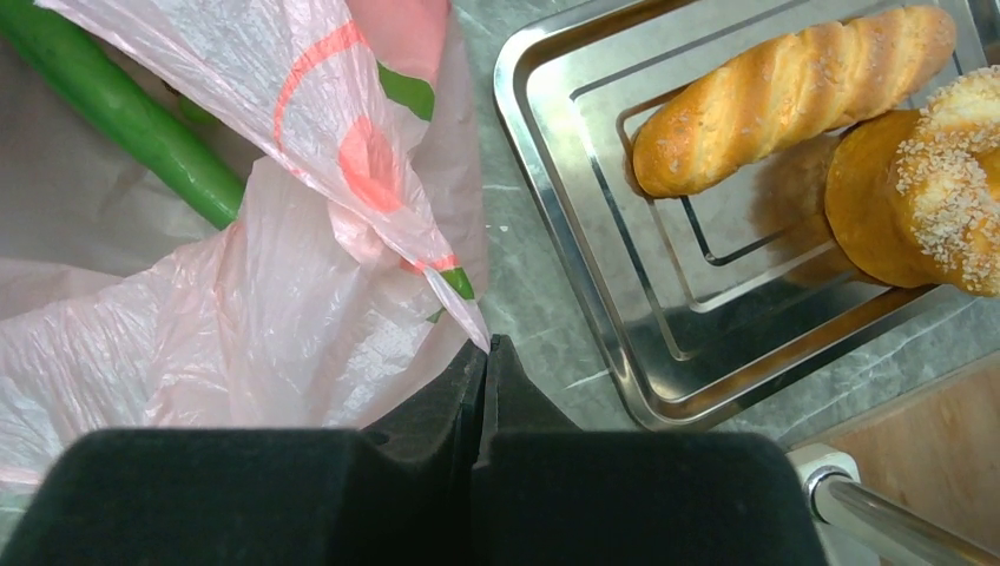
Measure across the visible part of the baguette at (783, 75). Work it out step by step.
Real size: about 6.1 cm
Edge pixels: (768, 40), (810, 138)
Apparent size = sqrt((810 - 768)^2 + (138 - 40)^2) = 107 px
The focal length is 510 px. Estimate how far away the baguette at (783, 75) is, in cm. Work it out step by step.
Distance = focal length * real size / apparent size = 510 * 6.1 / 107 = 29.1 cm
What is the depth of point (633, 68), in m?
0.31
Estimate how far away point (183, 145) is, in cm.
24.6
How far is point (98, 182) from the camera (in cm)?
26.0
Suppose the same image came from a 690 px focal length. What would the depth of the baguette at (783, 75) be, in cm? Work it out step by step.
Distance = focal length * real size / apparent size = 690 * 6.1 / 107 = 39.3 cm
